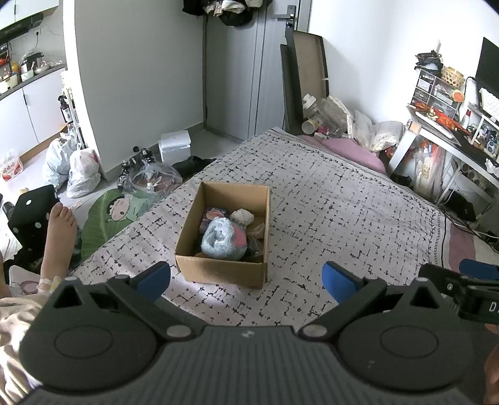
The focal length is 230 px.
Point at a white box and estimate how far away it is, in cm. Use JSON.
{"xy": [174, 145], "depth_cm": 138.1}
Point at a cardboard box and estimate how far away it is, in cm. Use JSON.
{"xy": [229, 196], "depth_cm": 51.9}
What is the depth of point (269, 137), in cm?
82.2
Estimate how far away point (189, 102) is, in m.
1.569
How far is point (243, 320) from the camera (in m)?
0.384
